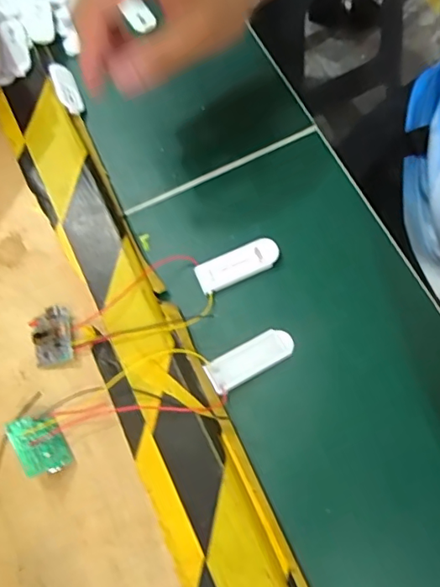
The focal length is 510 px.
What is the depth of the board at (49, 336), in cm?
31.8
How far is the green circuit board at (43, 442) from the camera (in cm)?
29.0
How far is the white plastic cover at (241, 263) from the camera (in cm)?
34.9
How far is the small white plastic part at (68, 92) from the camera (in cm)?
40.1
